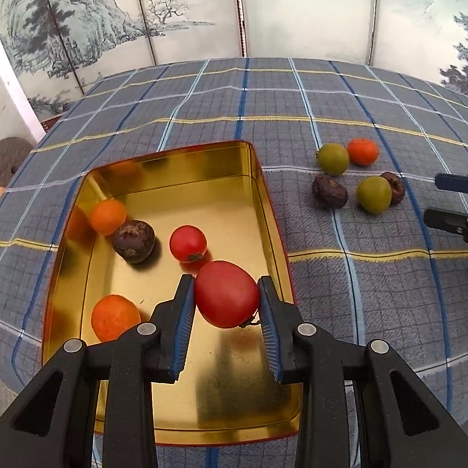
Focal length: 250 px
> Suppose the picture is mirrored top-to-bottom. Is the red tomato @ (227, 294) then to the left or right of the dark brown fruit @ (133, 240)?
Right
> In image pixels, stepping by dx = x of the dark brown fruit @ (133, 240) minus x of the red tomato @ (227, 294) moves you which way, left or right?
Left
> If the red tomato @ (227, 294) were moved to exactly where the dark brown fruit @ (133, 240) is, would it look bigger in the photo?
No
